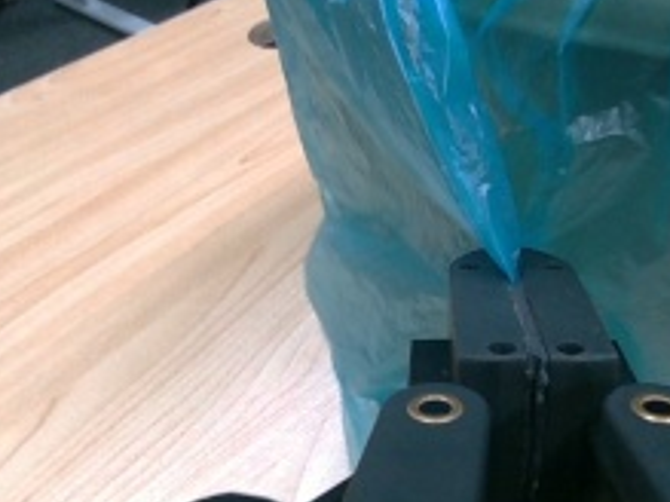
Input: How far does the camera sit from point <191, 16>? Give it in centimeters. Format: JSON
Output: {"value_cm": 54.2}
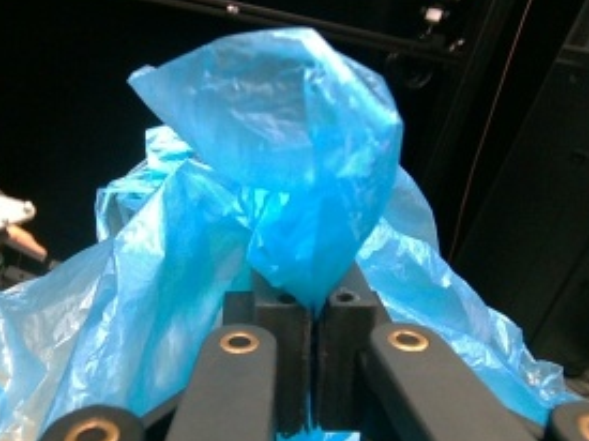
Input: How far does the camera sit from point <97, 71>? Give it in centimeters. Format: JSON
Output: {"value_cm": 109.7}
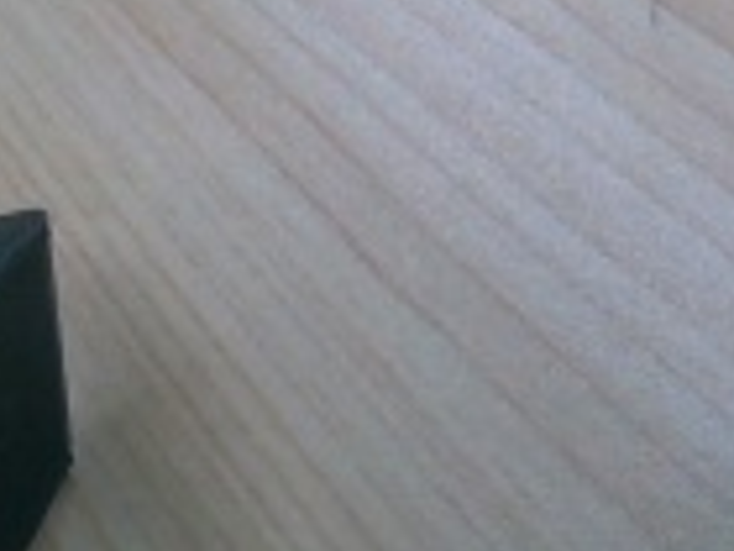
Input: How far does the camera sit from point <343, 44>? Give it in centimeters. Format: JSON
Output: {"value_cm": 12.3}
